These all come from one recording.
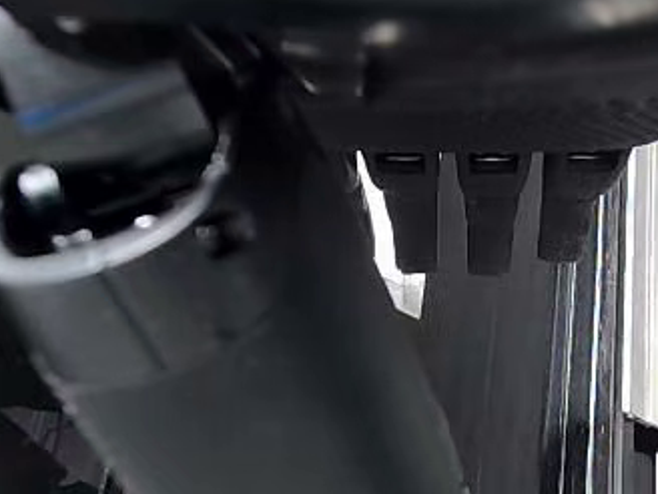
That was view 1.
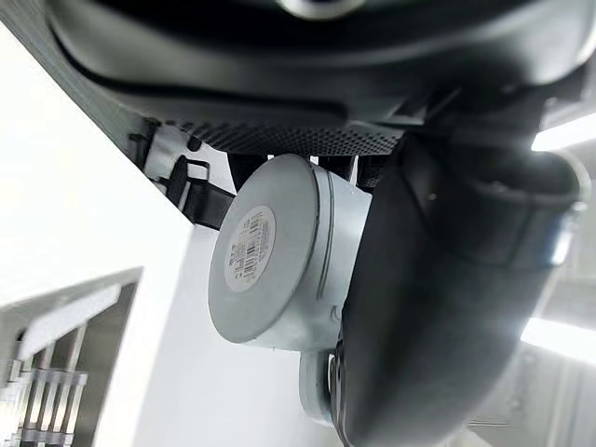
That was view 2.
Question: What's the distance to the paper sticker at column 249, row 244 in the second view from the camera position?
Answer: Depth: 4 in.

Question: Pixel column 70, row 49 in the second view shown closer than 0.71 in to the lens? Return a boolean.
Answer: False

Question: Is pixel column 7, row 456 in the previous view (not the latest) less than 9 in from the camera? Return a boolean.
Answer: True

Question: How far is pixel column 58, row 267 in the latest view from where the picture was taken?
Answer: Its depth is about 10 in.

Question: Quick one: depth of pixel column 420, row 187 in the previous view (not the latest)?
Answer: It's roughly 5 in from the lens.

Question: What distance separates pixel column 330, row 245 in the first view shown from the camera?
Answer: It's 2 in away.

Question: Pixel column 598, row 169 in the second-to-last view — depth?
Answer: Approximately 4 in.

